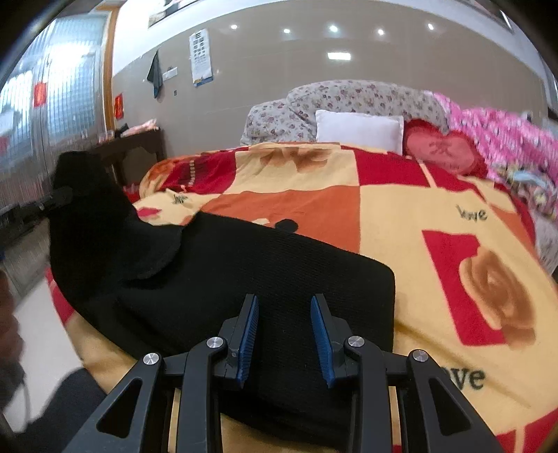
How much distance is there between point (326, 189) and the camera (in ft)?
1.024

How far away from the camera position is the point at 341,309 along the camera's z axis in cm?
11.5

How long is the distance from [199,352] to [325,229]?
0.195m

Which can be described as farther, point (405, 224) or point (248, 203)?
point (248, 203)

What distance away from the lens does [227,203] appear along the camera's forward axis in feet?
1.035

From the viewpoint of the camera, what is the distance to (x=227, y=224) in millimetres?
173

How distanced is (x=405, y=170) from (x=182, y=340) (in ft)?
1.238

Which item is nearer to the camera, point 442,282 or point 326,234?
point 442,282

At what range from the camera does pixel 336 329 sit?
0.277ft

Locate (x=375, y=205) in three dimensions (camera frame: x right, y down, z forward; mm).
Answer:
(125, -53, 260)

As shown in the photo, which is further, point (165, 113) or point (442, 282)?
point (165, 113)

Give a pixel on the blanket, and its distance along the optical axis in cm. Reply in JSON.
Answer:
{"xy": [401, 216], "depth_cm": 23.5}

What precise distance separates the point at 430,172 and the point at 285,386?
1.238ft

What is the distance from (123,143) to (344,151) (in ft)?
5.584

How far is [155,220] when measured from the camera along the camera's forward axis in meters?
0.291

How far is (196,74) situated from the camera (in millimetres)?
1136

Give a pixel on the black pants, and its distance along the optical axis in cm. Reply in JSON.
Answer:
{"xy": [244, 279], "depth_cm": 13.4}

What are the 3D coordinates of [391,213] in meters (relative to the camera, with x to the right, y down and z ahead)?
(0.140, -0.041, 0.243)

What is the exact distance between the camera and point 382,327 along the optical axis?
0.106 meters
